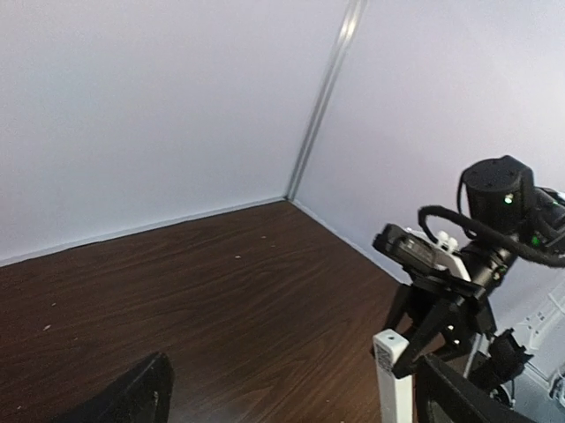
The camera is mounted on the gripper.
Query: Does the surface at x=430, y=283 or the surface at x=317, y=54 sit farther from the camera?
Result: the surface at x=317, y=54
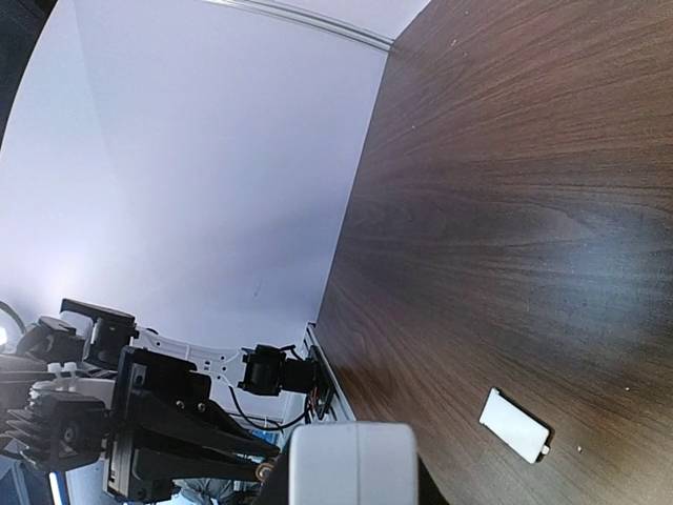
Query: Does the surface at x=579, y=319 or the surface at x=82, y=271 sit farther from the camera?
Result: the surface at x=82, y=271
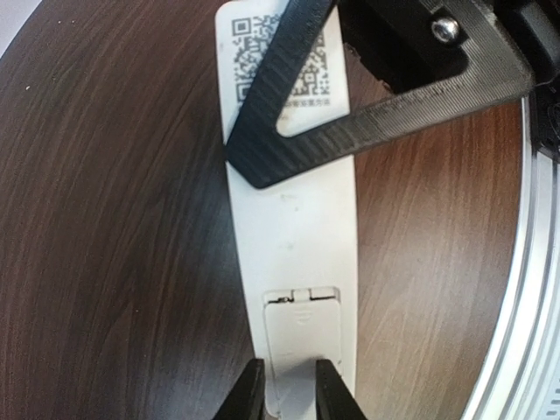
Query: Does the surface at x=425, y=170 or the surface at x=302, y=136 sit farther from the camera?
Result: the surface at x=425, y=170
